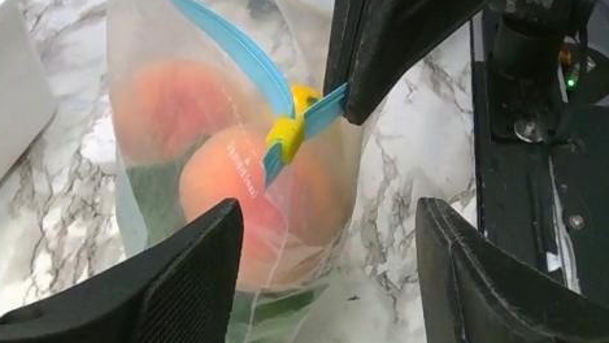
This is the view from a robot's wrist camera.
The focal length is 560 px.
The left/right gap between the gripper fingers and the peach at [295, 212] measures 1.4 cm left.
